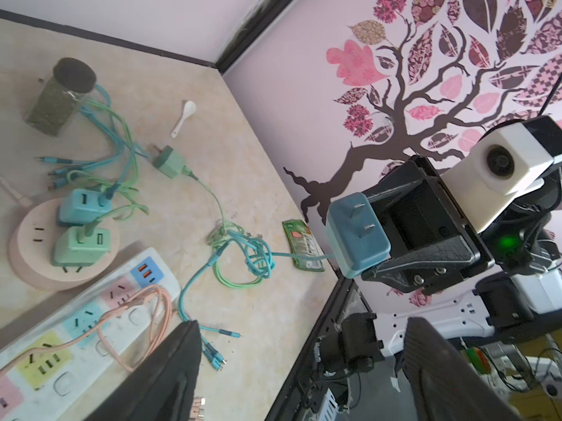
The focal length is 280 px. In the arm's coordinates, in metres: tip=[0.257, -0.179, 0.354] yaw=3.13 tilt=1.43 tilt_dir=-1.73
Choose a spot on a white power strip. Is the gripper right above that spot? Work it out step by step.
White power strip: pixel (23, 402)
Where the gripper would land: below the picture
Gap right in the picture ~ -0.017 m
Gap up in the picture ~ 0.040 m
Picture right, in the arm's axes = (cos(yaw), sin(yaw)) = (cos(3.13), sin(3.13)) = (-1.000, 0.012)
Picture up, in the arm's axes = (-sin(yaw), cos(yaw)) = (-0.012, -1.000)
Move = gap right * picture right + gap up * picture up = -0.017 * (-1.000, 0.012) + 0.040 * (-0.012, -1.000) = (0.017, -0.040) m
Target = tip + move = (0.257, -0.179) + (0.017, -0.040) = (0.274, -0.219) m
Length of the move = sqrt(0.017**2 + (-0.040)**2) = 0.043 m
Lined up (within 0.02 m)? 0.043 >= 0.02, so no
